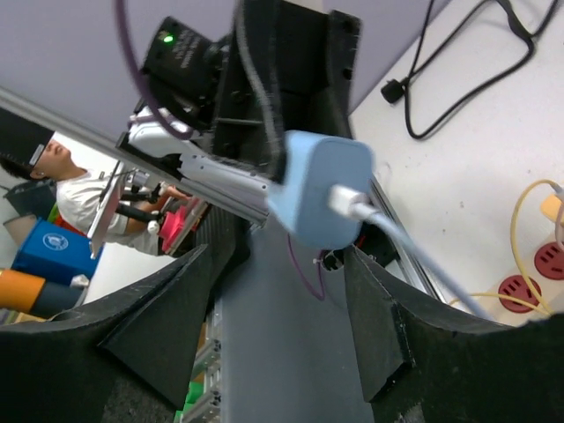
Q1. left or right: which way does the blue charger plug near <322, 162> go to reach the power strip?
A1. Right

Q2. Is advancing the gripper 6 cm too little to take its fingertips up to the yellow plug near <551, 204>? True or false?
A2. True

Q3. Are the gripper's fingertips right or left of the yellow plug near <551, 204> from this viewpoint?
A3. Left

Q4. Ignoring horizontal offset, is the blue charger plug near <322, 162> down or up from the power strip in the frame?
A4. Up

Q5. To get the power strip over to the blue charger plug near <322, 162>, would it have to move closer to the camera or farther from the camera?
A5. Closer

